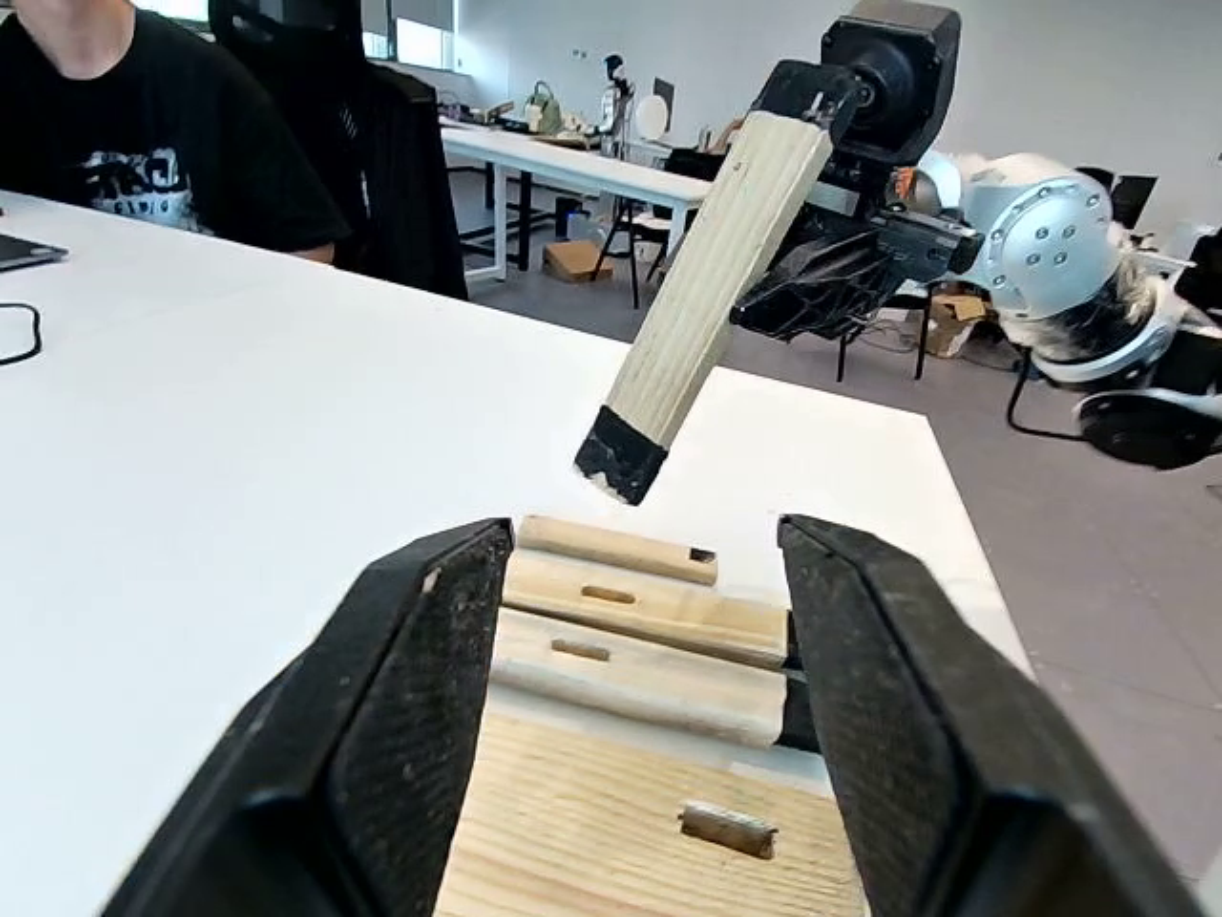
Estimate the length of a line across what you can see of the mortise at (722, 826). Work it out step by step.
Actual size ≈ 3.7 cm
Edges: (681, 813), (774, 843)
Apparent size = √((774 − 681)² + (843 − 813)²) = 98 px
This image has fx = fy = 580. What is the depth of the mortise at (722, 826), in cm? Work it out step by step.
Distance from the camera = focal length × actual size ÷ apparent size = 580 × 3.7 ÷ 98 = 21.9 cm
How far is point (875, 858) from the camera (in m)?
0.067
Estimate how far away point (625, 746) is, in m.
0.253
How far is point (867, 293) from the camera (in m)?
0.218
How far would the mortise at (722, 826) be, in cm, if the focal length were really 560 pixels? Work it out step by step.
Distance from the camera = focal length × actual size ÷ apparent size = 560 × 3.7 ÷ 98 = 21.1 cm
